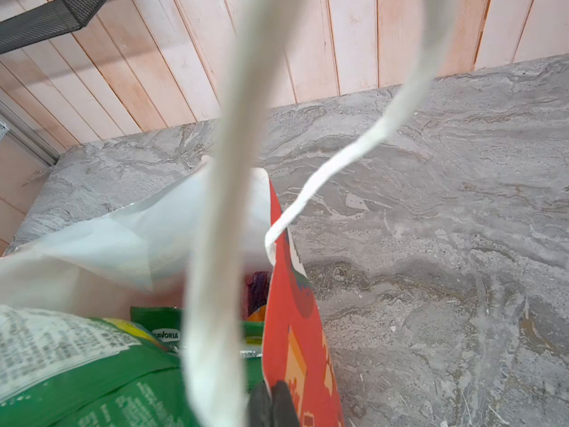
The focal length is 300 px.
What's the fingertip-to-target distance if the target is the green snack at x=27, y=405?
7.4 centimeters

